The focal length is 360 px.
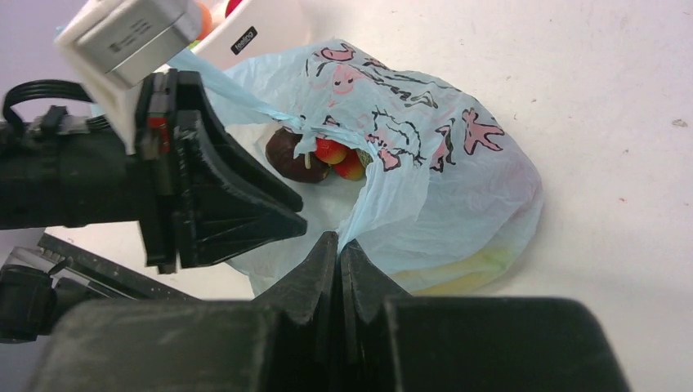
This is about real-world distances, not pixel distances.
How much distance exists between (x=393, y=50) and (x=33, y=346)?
2.379ft

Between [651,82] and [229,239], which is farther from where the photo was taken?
[651,82]

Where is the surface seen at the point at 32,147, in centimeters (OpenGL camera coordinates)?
(-15.8, 2.4, -17.8)

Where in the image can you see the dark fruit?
[288, 154]

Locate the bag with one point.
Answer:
[458,180]

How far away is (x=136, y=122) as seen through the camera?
0.168 meters

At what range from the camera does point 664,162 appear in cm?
33.2

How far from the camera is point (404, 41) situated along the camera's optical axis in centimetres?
51.6

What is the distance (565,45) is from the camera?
0.417 m

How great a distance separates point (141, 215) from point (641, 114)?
17.84 inches

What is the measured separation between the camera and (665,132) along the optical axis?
342 mm

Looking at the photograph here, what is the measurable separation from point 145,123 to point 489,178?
0.833 feet

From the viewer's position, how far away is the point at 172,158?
0.178 meters

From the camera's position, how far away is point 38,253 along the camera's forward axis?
0.660 m

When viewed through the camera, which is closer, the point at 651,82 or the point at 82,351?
the point at 82,351

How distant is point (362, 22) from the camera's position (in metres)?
0.566

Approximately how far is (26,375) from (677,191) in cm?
86.2

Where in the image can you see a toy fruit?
(339,159)

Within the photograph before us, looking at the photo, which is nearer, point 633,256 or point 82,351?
point 82,351

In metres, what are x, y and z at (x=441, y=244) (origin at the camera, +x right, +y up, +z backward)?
(0.082, -0.041, -0.298)
